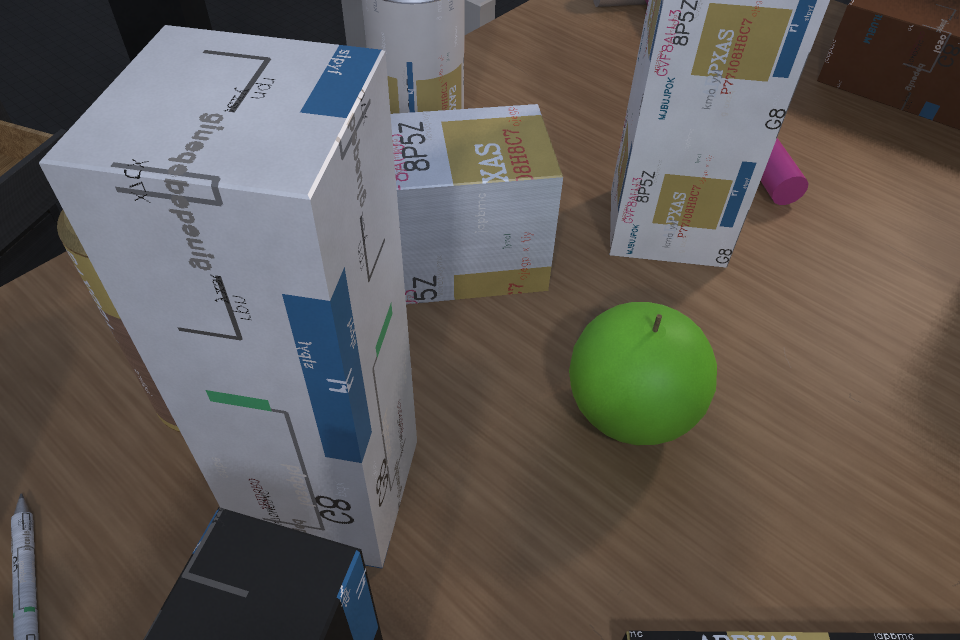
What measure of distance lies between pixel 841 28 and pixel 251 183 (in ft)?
1.844

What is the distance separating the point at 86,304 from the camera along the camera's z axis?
442 millimetres

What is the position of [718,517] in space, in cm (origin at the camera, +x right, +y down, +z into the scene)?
(11.6, 9.6, 36.2)

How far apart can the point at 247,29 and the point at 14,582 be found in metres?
2.327

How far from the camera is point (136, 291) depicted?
0.705ft

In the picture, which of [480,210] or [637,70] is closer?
[480,210]

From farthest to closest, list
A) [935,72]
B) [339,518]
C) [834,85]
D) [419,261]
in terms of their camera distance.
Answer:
[834,85]
[935,72]
[419,261]
[339,518]

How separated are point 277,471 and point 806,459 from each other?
0.870 feet

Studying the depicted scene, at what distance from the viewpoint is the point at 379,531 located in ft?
1.050

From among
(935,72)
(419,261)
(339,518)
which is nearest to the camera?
(339,518)

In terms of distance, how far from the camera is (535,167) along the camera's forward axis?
1.292 ft

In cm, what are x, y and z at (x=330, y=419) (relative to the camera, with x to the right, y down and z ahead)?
(-5.0, 3.3, 24.9)

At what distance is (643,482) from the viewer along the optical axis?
373 mm

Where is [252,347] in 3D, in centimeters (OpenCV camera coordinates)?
(-6.9, 0.8, 22.6)

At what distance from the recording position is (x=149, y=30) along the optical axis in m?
1.901

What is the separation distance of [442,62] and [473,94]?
0.114 m

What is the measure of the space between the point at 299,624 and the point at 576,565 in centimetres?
20.9

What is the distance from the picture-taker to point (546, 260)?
17.16 inches

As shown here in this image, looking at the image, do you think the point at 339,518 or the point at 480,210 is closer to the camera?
the point at 339,518

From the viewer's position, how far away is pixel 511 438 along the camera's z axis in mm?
388

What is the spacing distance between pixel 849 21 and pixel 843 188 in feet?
0.486

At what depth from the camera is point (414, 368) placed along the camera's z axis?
417 millimetres
